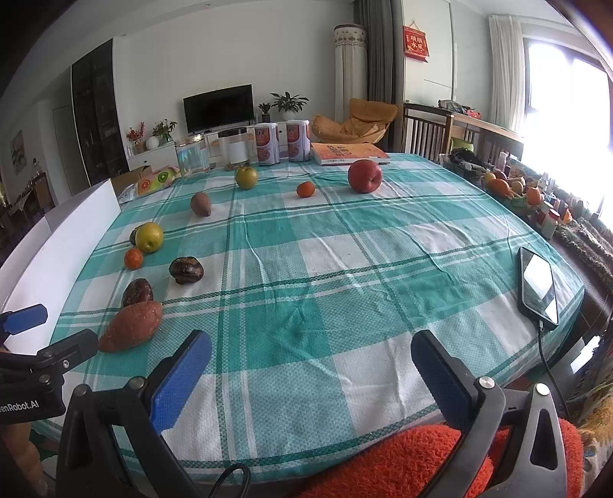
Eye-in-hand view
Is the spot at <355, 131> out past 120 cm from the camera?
yep
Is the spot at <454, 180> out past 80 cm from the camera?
nope
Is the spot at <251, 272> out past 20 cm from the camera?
yep
